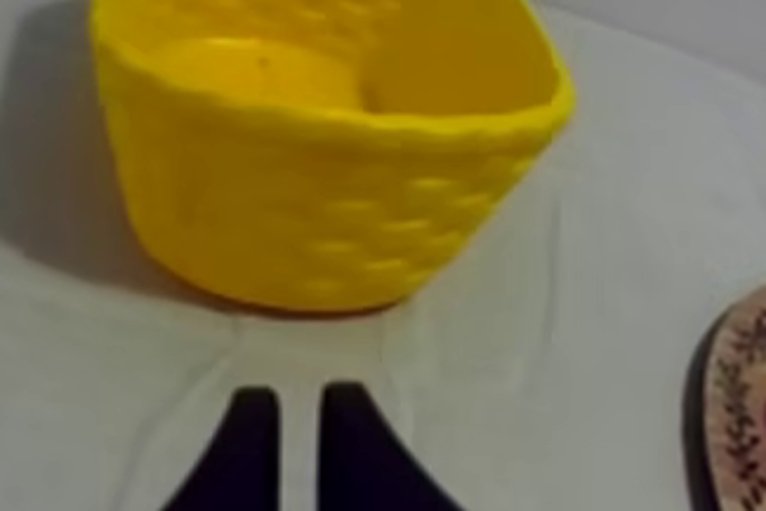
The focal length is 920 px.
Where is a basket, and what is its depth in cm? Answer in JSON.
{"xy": [321, 158], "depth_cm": 31.5}
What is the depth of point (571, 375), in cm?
40.5
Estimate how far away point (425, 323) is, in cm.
41.0
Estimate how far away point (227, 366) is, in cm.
36.7
